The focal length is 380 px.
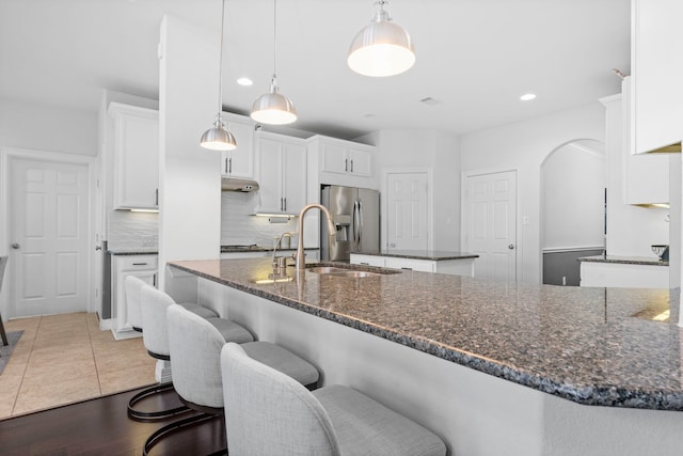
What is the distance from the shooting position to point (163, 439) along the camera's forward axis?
194 centimetres

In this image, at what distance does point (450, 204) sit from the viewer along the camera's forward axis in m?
5.93

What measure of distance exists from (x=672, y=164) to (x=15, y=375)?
13.8 ft

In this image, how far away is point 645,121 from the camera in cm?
90

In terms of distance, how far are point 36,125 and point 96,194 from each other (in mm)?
1016

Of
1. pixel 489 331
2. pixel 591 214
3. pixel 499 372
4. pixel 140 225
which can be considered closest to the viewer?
pixel 499 372

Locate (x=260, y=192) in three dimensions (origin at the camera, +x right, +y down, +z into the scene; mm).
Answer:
(-1053, -460, 4910)

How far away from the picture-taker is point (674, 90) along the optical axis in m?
0.81

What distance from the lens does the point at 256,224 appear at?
17.3 ft

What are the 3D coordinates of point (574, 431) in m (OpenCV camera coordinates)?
(0.47, 0.41, 0.76)

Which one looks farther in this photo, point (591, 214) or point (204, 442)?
point (591, 214)

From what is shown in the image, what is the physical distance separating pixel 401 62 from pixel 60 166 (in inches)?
200

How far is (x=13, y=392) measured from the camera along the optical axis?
2523 millimetres

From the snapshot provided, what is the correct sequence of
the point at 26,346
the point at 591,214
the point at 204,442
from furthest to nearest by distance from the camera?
the point at 591,214 > the point at 26,346 > the point at 204,442

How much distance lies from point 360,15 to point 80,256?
468cm

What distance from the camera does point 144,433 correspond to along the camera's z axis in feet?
6.60

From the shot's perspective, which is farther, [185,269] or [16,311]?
[16,311]

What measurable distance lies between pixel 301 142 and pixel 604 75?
11.7ft

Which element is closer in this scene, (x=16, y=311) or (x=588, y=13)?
(x=588, y=13)

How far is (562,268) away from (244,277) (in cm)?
565

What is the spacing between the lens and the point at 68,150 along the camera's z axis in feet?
15.7

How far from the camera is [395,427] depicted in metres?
0.98

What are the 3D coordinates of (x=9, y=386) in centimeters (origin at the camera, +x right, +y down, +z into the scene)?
(-233, 111, 263)
